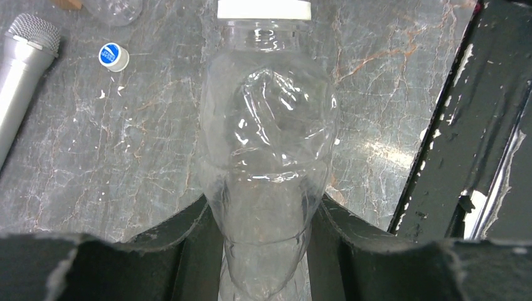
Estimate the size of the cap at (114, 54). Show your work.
Physical size ≈ 2.9 cm
Edge pixels: (106, 67), (120, 46)
Apparent size = √((120 - 106)² + (67 - 46)²) = 25 px
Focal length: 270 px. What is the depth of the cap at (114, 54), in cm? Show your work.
Depth = focal length · physical size / apparent size = 270 · 2.9 / 25 = 31.3 cm
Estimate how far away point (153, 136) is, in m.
0.304
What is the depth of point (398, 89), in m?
0.265
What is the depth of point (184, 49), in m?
0.313
